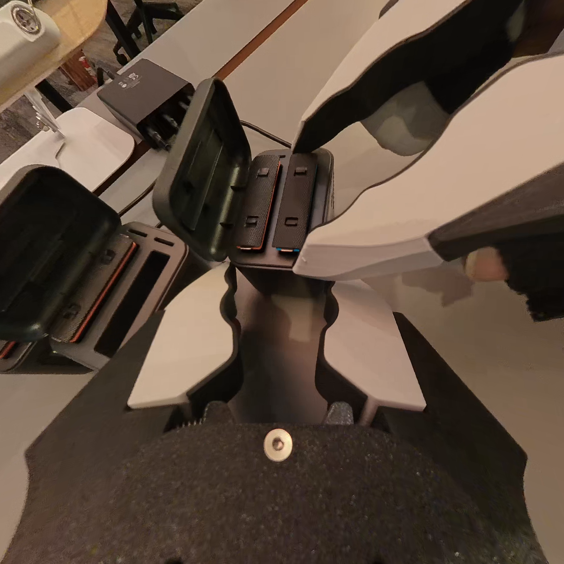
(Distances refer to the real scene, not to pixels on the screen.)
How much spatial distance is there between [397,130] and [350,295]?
0.081 m

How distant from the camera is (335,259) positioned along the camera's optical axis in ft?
0.266

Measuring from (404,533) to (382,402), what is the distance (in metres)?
0.025

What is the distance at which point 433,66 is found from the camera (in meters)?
0.081

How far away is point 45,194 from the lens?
10.6 cm

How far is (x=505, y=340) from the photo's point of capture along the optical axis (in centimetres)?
12.3

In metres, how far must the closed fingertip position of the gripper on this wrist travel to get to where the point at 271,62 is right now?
0.255

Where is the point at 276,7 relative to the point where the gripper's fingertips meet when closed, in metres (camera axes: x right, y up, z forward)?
(-0.006, 0.338, 0.155)

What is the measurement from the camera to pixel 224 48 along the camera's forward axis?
28.9 cm

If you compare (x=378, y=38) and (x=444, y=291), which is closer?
(x=378, y=38)

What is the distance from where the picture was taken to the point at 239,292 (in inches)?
6.46

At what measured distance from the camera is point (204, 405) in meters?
0.066

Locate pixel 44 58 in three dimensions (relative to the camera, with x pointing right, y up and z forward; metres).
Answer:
(-0.151, 0.142, 0.150)

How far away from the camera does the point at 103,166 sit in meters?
0.245

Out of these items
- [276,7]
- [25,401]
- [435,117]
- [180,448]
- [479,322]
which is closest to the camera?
[180,448]

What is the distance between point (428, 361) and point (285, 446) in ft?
0.165

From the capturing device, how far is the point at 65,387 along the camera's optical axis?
6.48 inches

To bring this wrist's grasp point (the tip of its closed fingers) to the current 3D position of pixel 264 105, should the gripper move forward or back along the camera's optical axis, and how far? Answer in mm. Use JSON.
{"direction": "forward", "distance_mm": 89}

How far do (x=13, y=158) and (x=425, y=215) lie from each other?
438 millimetres

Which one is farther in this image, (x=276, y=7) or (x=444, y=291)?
(x=276, y=7)

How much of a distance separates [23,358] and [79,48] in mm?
206

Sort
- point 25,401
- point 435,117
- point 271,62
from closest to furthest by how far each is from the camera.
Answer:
1. point 435,117
2. point 25,401
3. point 271,62

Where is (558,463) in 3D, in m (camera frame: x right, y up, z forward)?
(0.120, -0.079, 0.102)

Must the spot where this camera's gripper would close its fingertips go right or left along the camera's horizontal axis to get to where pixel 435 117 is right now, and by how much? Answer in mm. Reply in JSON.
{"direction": "right", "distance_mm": 69}

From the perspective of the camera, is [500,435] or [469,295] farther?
[469,295]

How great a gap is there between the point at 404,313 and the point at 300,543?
123 mm

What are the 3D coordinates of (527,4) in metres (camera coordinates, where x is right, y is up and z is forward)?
(0.072, 0.082, 0.070)
